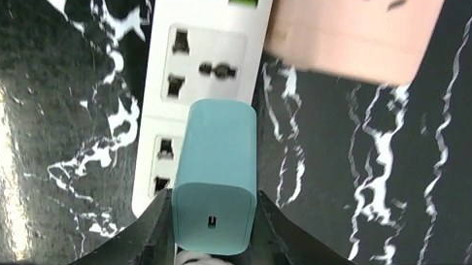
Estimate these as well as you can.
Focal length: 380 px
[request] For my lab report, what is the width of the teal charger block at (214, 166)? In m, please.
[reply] 0.025 m
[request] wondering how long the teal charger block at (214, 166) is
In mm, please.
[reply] 56 mm
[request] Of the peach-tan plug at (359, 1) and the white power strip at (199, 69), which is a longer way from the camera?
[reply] the white power strip
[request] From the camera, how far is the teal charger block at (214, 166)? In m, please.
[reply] 0.122 m
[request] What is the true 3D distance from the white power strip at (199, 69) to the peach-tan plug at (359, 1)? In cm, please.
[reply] 6.9 cm
